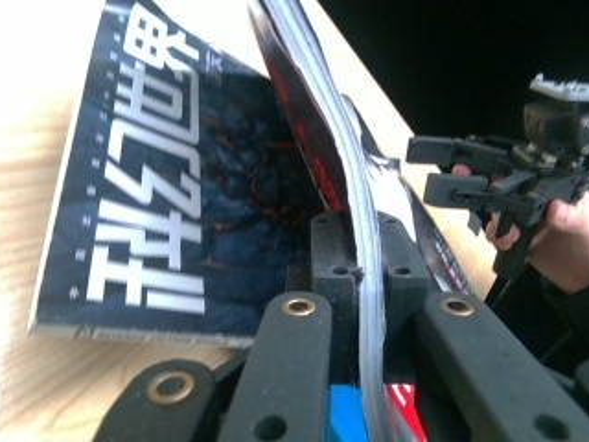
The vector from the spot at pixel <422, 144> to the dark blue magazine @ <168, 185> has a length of 0.247 m.
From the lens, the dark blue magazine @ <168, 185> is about 0.184 m away.
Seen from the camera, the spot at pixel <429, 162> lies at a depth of 0.360 m.
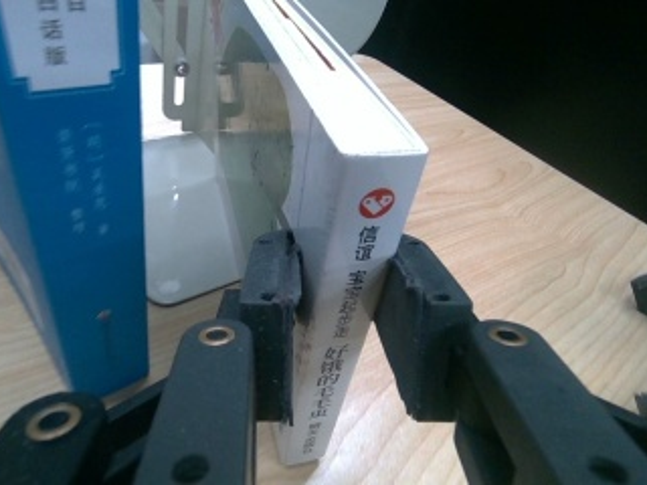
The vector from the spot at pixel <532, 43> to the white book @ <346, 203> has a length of 1.093 m.
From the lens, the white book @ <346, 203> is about 0.075 m away.
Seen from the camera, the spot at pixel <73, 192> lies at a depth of 0.096 m.
